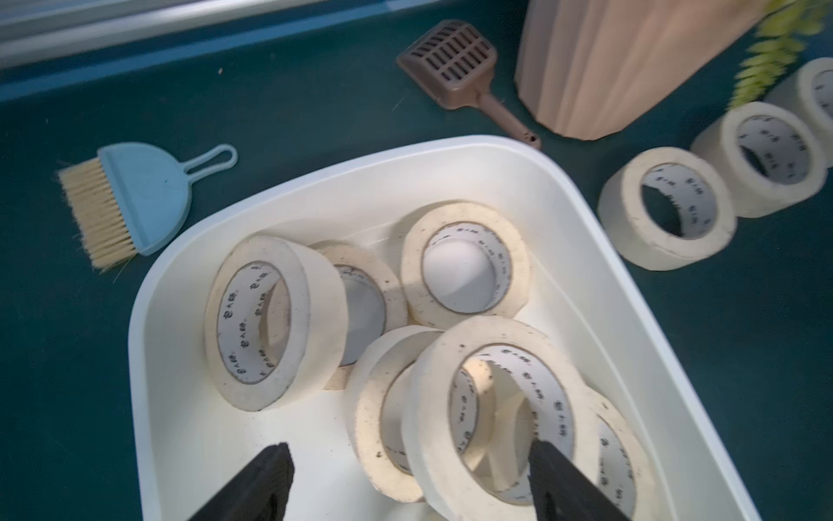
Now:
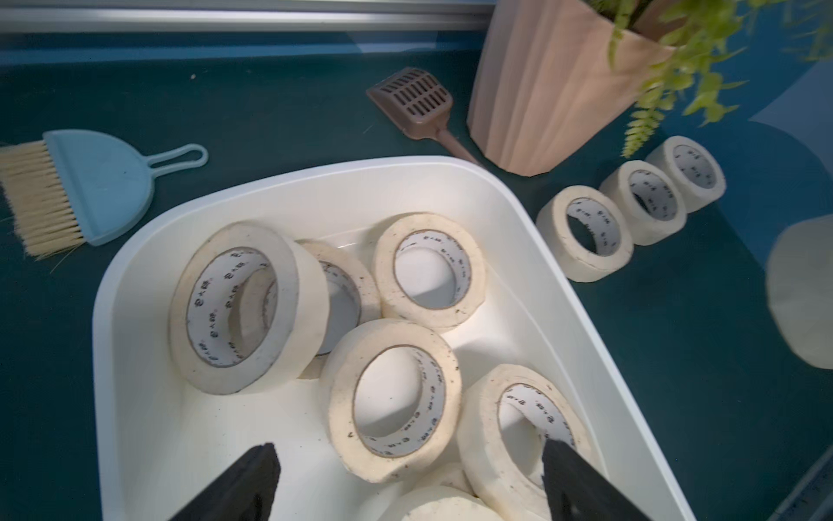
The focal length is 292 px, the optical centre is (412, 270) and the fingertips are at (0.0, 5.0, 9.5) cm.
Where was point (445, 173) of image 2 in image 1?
[482, 154]
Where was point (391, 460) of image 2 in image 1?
[422, 478]
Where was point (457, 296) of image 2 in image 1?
[496, 296]
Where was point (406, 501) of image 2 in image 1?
[435, 516]
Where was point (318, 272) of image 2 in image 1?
[335, 285]
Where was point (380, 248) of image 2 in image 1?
[407, 247]
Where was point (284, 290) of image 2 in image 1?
[296, 310]
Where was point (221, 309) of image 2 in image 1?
[251, 317]
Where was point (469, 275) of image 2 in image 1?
[509, 273]
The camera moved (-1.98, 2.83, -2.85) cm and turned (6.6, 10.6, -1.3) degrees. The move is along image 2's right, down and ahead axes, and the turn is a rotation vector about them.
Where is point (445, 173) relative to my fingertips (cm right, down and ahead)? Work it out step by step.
Match in image 1: (482, 154)
Lens distortion: small
Corrected for the turn = (482, 154) rotated by (-6.6, -10.6, 1.3) degrees = (427, 195)
Parallax in y = 195 - 173 = 22 px
Pixels from centre = 195 - 270 = -75 px
Depth = (focal length × move down - pixels from centre × move ahead) / parallax = (292 × 2.83 - (-75) × (-2.85)) / 22 = (826.36 - 213.75) / 22 = 612.61 / 22 = 27.8 cm
Right of the camera ≈ 3.2 cm
Down from the camera ≈ -8.8 cm
Offset = (right, down, depth) - fingertips = (3.2, -8.8, 27.8) - (0.0, 5.0, 9.5) = (3.2, -13.8, 18.3) cm
Between the fingers? no
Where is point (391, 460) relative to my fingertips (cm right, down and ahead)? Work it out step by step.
Match in image 1: (422, 478)
Lens distortion: small
Corrected for the turn = (422, 478) rotated by (-6.6, -10.6, 1.3) degrees = (360, 536)
Parallax in y = 536 - 460 = 76 px
Pixels from centre = 536 - 270 = 266 px
Depth = (focal length × move down - pixels from centre × move ahead) / parallax = (292 × 2.83 - 266 × (-2.85)) / 76 = (826.36 - (-758.1)) / 76 = 1584.46 / 76 = 20.8 cm
Right of the camera ≈ -1.5 cm
Down from the camera ≈ 12.6 cm
Offset = (right, down, depth) - fingertips = (-1.5, 12.6, 20.8) - (0.0, 5.0, 9.5) = (-1.5, 7.6, 11.3) cm
Between the fingers? no
